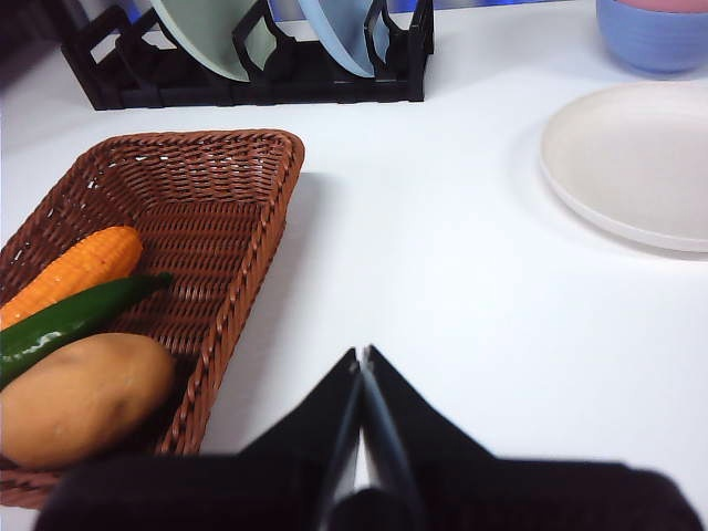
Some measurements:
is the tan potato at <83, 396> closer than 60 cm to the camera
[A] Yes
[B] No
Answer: A
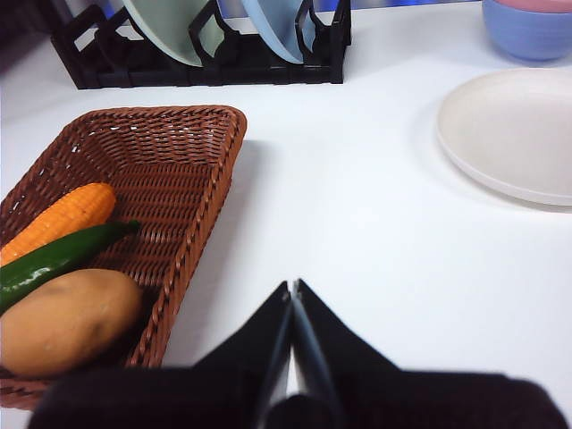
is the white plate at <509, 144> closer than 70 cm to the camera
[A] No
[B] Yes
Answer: B
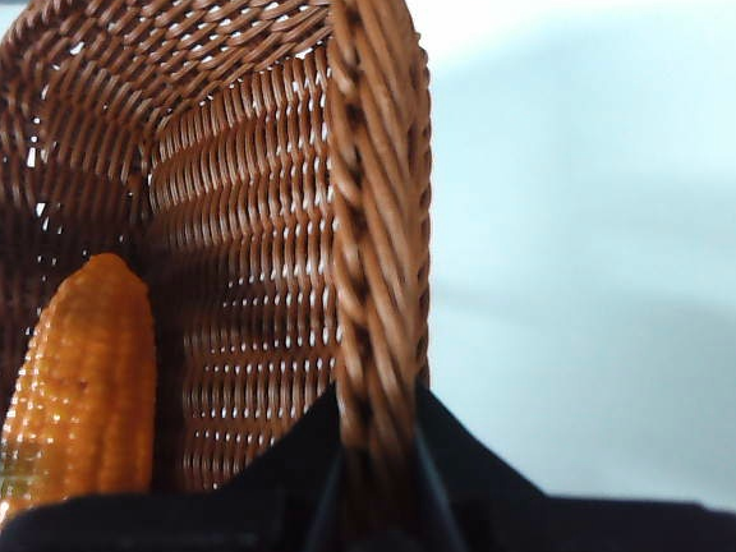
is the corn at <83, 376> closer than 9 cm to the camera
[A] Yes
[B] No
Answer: B
